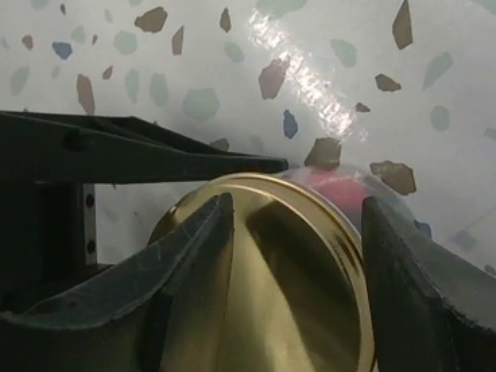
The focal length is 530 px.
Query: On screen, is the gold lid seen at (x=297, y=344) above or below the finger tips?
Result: below
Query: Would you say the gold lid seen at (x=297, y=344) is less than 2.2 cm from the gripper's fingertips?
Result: no
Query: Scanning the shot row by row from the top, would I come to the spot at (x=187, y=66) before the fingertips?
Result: yes
